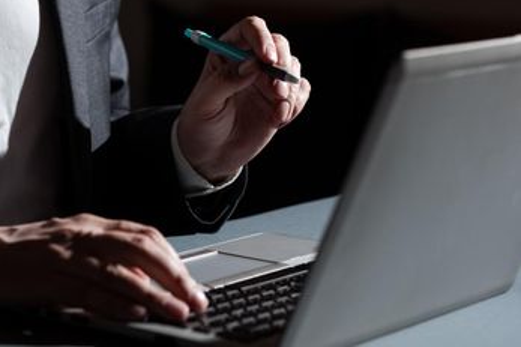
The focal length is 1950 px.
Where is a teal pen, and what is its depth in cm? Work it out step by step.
Pixel: (237, 54)
Endpoints: (185, 30), (298, 81)
Apparent size = √((298 - 185)² + (81 - 30)²) = 124 px
Actual size ≈ 11.7 cm
Distance = focal length · actual size / apparent size = 1950 · 11.7 / 124 = 184.0 cm
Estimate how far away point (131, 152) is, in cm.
208.8
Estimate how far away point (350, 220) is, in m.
1.395
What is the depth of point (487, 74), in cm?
145.0
